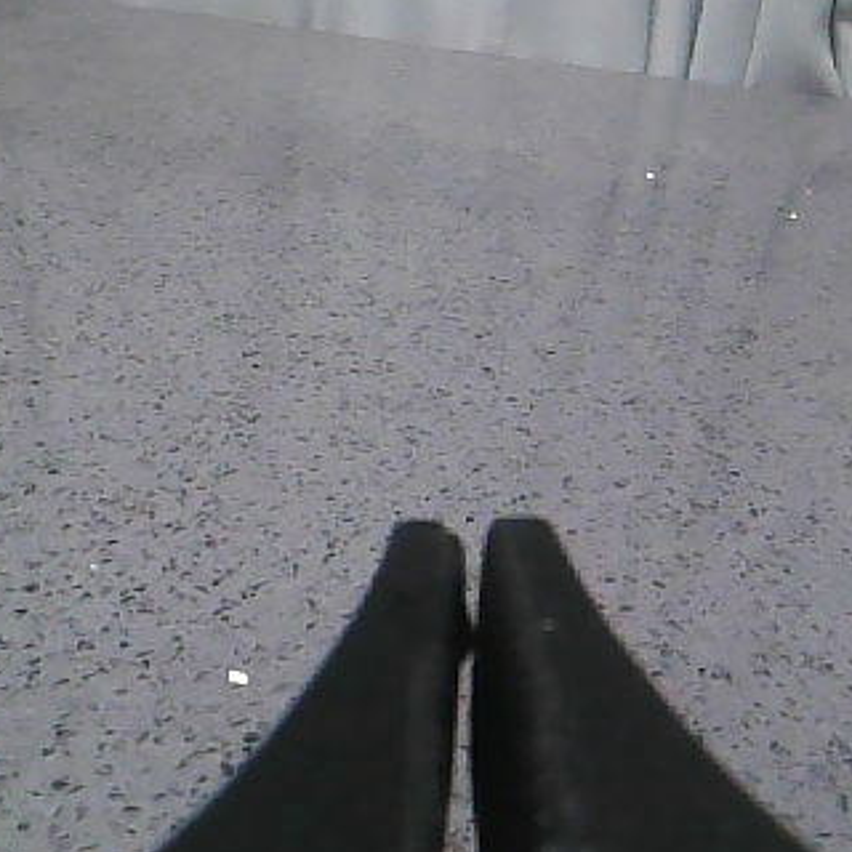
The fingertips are 3.9 in off the countertop.
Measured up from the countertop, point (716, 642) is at 0.0 in.
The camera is 6.7 in above the countertop.
